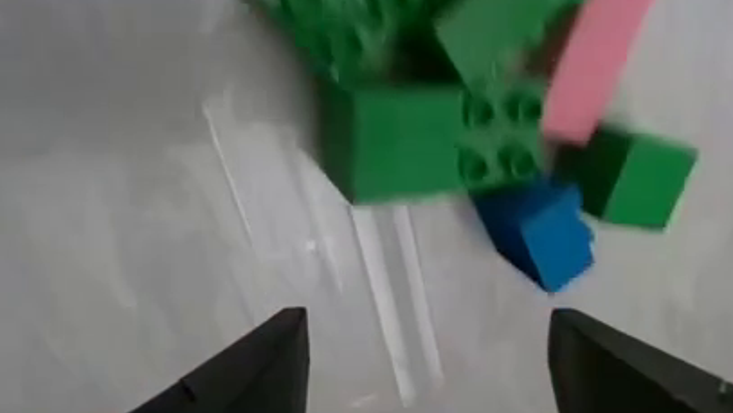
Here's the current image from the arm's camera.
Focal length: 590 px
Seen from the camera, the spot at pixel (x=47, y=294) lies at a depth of 6.5 in.
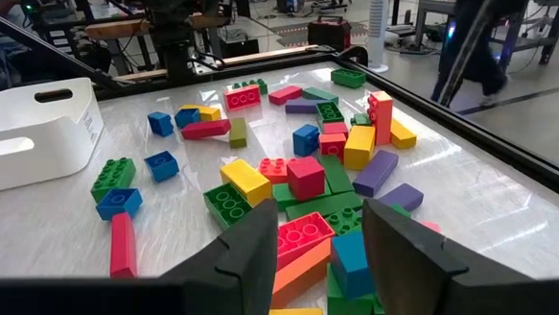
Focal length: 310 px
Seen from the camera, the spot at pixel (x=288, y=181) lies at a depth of 13.0 in.
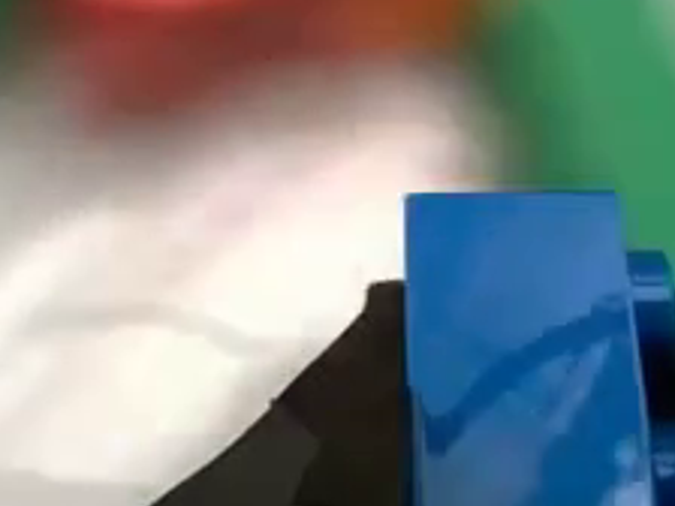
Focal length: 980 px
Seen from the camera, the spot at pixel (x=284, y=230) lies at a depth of 5.0 in.
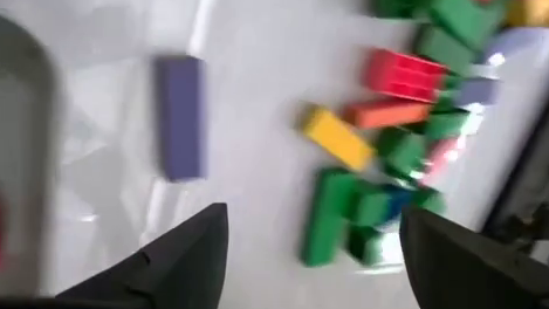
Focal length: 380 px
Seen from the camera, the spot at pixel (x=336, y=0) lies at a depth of 10.7 in.
